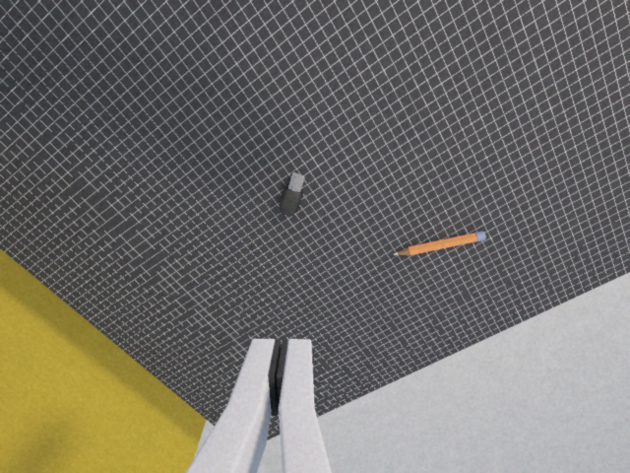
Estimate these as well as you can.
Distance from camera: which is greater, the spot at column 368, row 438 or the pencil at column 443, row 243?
the spot at column 368, row 438

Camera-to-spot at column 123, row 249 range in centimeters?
33.7 centimeters

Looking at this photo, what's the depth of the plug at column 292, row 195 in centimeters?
30.1 centimeters

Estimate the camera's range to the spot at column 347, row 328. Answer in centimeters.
38.2 centimeters

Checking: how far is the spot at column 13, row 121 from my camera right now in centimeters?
28.4 centimeters

